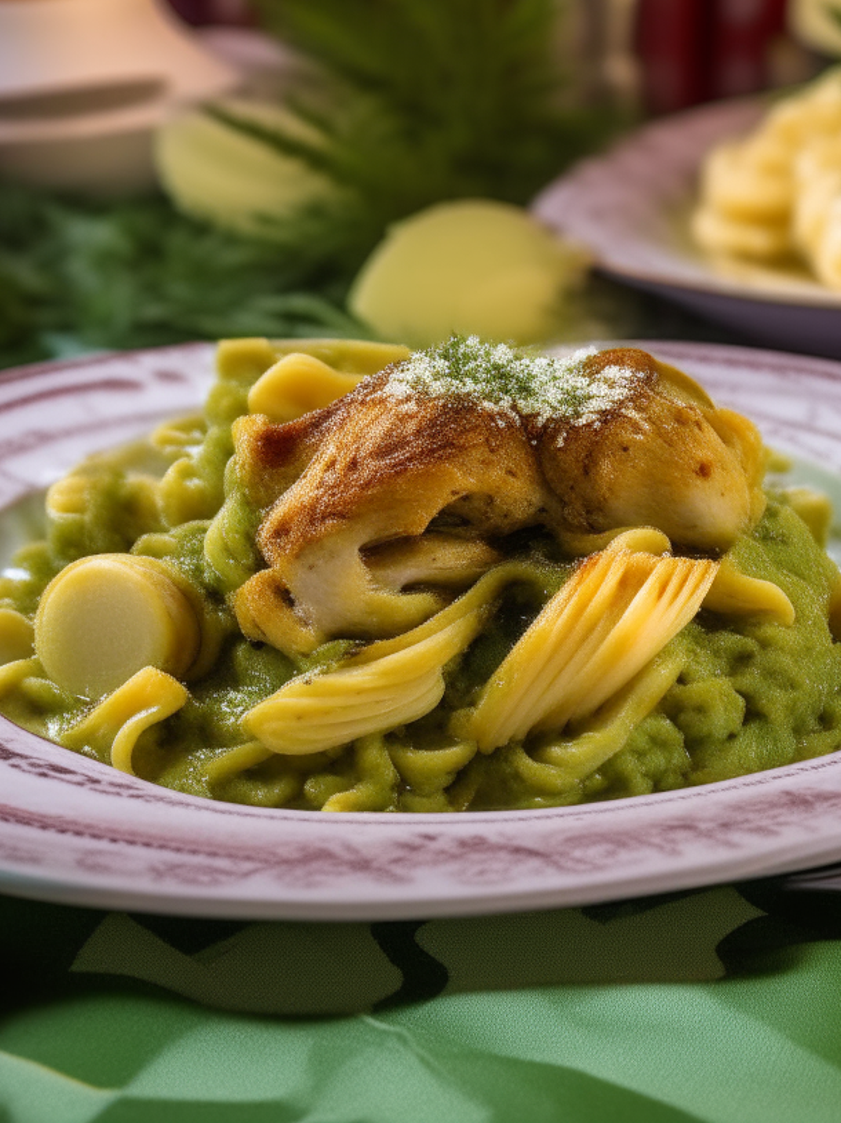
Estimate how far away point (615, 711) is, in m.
0.641
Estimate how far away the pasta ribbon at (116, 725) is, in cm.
66.0
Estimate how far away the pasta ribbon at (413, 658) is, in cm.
63.0
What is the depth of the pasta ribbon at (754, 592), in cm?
69.0
